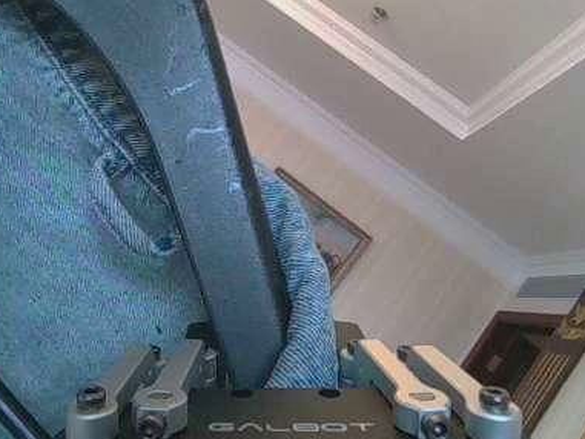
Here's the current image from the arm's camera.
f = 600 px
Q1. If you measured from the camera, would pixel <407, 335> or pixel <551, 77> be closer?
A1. pixel <551, 77>

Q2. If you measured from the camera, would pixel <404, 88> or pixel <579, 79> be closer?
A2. pixel <579, 79>

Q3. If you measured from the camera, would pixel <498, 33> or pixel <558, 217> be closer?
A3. pixel <498, 33>

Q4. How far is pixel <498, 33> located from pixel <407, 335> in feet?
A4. 7.3 ft

